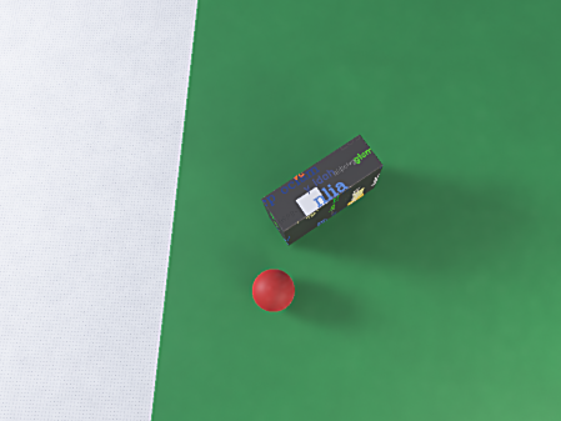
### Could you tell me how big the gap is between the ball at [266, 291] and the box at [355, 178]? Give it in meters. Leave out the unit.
0.028

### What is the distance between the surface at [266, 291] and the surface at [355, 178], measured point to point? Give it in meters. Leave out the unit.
0.138

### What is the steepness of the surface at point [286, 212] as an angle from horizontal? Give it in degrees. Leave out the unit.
0

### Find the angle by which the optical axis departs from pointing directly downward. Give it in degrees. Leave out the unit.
13

